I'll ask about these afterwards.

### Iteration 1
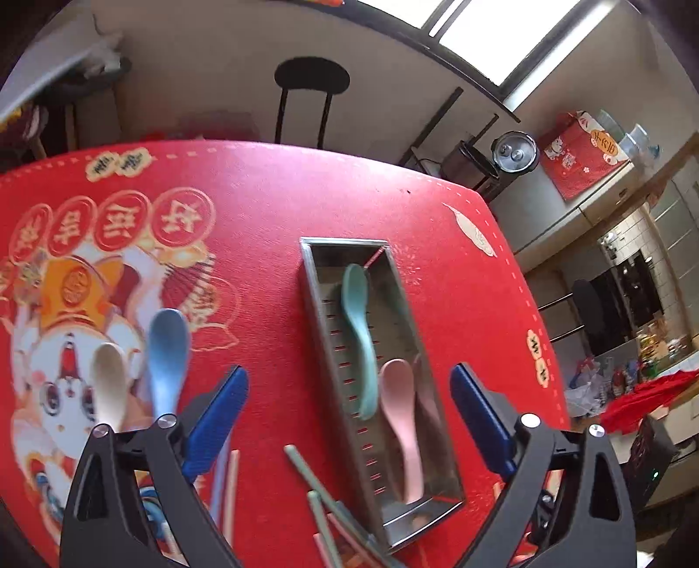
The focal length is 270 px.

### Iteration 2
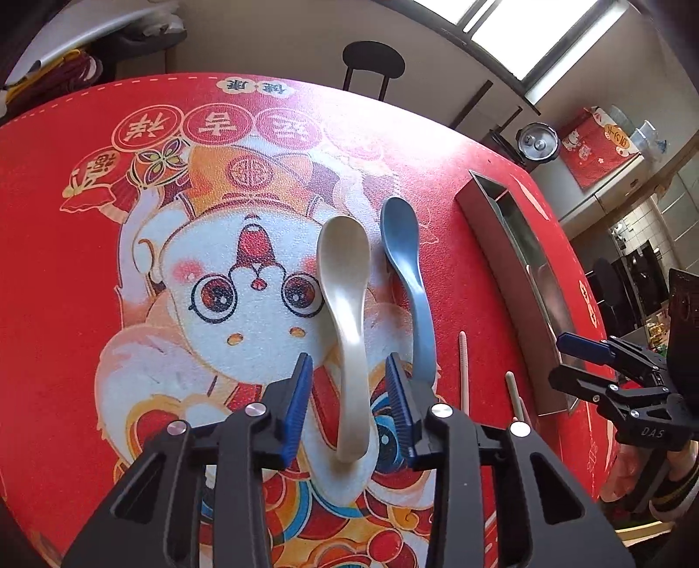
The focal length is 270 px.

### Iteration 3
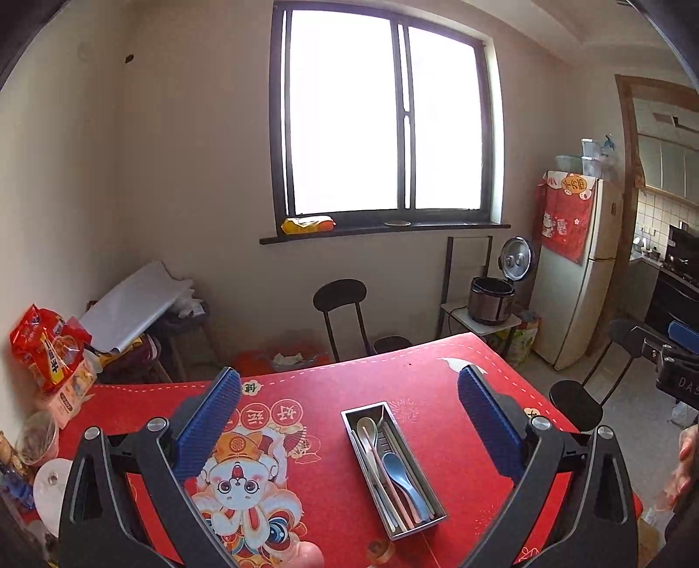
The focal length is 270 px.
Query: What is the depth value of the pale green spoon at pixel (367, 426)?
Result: 19.1 inches
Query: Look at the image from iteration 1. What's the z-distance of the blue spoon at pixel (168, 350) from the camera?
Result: 6.6 inches
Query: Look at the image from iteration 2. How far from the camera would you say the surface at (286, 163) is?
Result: 8.0 inches
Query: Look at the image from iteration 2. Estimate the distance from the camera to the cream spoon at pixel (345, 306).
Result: 6.1 inches
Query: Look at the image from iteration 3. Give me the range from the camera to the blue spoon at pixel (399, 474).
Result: 15.0 inches
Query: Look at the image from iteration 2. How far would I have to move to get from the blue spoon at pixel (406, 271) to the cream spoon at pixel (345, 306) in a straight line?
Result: 2.2 inches
